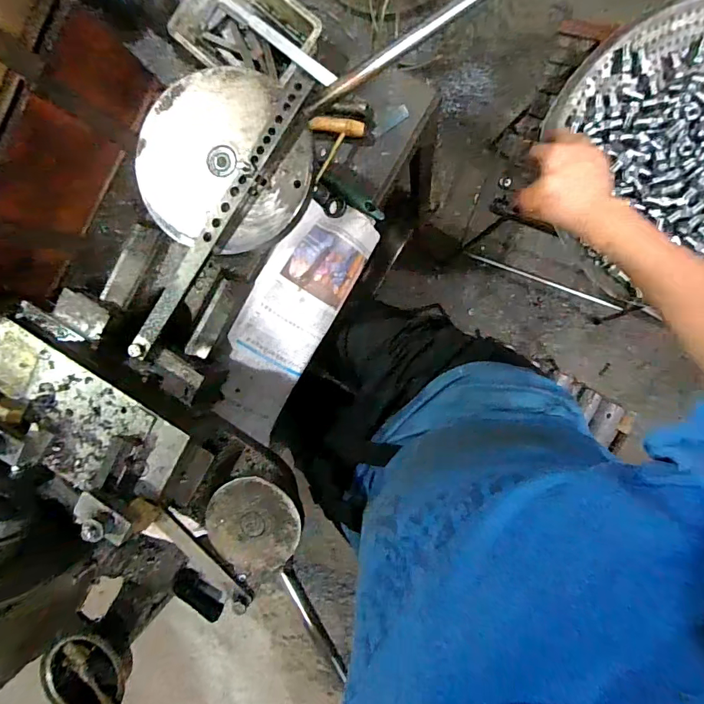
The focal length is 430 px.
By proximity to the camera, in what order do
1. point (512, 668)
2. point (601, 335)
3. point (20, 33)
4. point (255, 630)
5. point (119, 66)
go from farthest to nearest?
point (255, 630) > point (601, 335) > point (119, 66) > point (20, 33) > point (512, 668)

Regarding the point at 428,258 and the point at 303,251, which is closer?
the point at 303,251

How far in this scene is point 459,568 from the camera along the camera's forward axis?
255 millimetres

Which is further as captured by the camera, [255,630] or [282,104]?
[255,630]

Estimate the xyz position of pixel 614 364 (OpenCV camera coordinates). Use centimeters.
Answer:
(73.8, 3.6, 119.8)

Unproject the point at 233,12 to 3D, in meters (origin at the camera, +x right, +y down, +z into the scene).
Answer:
(-0.154, -0.441, 0.554)

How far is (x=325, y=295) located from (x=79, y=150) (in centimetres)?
36.1

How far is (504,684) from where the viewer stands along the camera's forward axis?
18.9 cm

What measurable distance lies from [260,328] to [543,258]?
0.944 meters

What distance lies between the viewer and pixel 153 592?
2.200ft

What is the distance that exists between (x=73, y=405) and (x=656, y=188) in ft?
2.423

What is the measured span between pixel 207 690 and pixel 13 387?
140.9cm

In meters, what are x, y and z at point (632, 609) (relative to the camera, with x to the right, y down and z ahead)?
(0.115, 0.106, 0.176)

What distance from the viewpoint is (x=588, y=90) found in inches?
21.98

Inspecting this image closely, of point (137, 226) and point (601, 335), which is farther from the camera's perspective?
point (601, 335)

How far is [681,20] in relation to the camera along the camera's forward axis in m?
0.530

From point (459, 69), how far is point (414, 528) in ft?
4.335

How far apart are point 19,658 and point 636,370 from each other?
137.6 cm

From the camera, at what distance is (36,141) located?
19.45 inches

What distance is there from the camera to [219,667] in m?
1.431

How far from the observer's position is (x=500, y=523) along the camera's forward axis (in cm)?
25.7

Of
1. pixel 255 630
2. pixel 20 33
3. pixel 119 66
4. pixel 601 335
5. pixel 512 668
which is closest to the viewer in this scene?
pixel 512 668

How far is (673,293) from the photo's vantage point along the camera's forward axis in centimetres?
36.8
